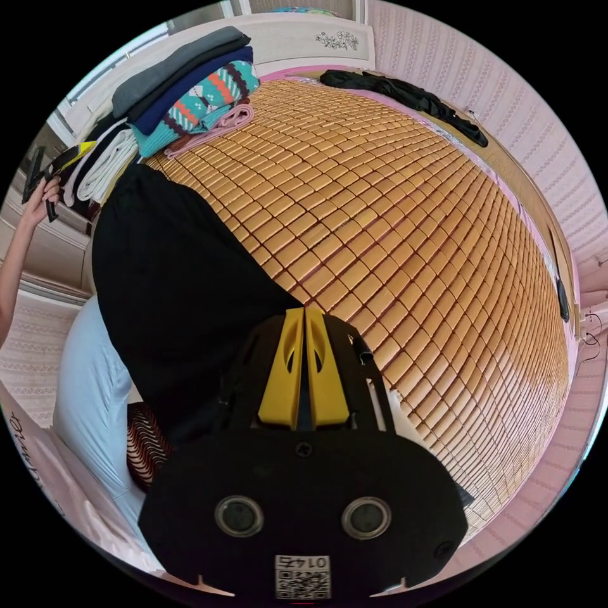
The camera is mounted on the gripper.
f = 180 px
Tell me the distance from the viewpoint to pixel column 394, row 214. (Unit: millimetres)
249mm
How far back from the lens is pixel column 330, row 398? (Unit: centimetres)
6.5cm
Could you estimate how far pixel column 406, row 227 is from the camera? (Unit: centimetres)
24.6cm
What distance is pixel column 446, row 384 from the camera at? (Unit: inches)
8.0in
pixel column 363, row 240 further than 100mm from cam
yes
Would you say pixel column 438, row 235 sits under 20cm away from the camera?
no
